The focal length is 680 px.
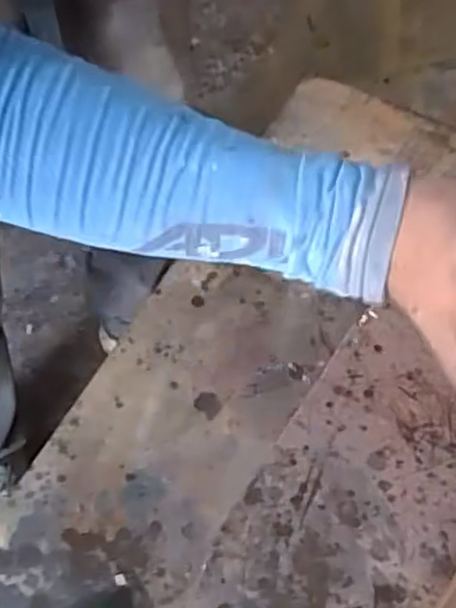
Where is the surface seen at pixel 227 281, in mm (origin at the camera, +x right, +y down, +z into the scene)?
(1, -18, 707)

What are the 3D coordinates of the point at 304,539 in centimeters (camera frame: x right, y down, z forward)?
(6.5, 20.3, 55.7)

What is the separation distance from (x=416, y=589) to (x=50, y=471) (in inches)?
13.28

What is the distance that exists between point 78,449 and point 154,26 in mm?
378

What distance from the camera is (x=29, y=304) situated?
1.192 metres

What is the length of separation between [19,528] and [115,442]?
0.363 feet

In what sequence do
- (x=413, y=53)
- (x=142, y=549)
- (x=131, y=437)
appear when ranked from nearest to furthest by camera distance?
1. (x=142, y=549)
2. (x=131, y=437)
3. (x=413, y=53)

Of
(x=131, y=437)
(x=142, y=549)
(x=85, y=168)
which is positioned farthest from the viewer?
(x=131, y=437)

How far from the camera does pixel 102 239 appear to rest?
1.138 ft

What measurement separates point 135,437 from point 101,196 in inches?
13.41

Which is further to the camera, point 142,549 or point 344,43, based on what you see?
point 344,43

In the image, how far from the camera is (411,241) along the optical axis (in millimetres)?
305

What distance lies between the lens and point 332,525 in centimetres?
56.4

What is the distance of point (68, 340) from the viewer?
1.175m

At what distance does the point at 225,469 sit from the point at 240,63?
110.7 centimetres

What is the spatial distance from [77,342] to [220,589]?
0.706 m

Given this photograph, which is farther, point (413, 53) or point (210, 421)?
point (413, 53)

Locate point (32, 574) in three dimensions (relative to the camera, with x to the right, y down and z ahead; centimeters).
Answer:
(-16.6, 23.1, 56.0)

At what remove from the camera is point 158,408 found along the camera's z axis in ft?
2.089

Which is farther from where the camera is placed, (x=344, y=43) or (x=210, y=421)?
(x=344, y=43)

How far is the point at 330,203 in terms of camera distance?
31.6 centimetres

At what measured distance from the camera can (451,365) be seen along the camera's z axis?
1.040ft

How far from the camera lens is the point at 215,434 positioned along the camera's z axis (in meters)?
0.618
